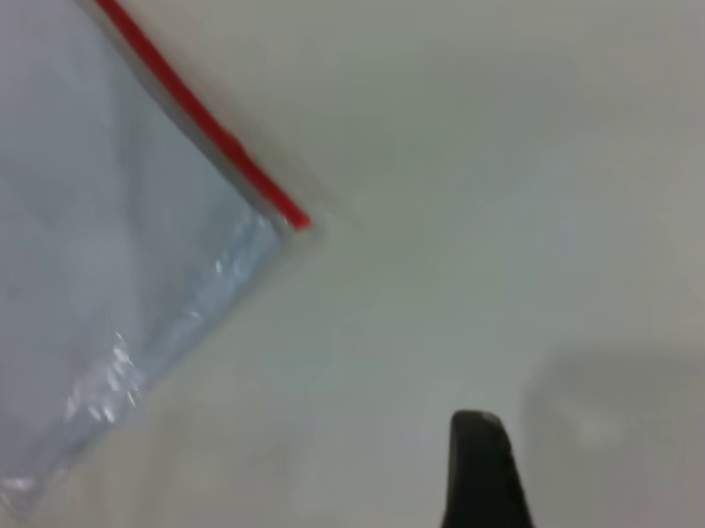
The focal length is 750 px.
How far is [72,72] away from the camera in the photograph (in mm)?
457

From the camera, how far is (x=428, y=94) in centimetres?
41.2

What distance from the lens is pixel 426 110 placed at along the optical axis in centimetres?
41.0

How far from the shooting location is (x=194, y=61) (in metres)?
0.443

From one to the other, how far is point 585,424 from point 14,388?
30.8 centimetres

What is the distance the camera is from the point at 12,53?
468 millimetres

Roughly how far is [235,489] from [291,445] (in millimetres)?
37

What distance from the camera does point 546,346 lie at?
37.4cm

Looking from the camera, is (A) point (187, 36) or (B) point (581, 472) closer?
(B) point (581, 472)

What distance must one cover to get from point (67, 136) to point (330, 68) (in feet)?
0.536

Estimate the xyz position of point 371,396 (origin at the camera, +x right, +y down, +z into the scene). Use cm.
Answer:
(1.0, 6.8, 38.5)

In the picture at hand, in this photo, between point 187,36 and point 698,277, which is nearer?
point 698,277

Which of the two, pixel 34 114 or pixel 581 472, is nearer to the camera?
pixel 581 472

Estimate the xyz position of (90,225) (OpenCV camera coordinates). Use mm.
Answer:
(-151, -22, 435)

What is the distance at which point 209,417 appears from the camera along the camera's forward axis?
400mm

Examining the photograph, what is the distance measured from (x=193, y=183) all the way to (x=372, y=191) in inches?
4.09

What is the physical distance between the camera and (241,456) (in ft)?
1.288

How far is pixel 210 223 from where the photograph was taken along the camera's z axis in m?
0.420

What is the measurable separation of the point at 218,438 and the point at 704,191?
275 mm

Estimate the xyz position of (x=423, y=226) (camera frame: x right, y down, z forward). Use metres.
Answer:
(0.038, -0.020, 0.397)

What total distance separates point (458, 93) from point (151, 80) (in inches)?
7.12
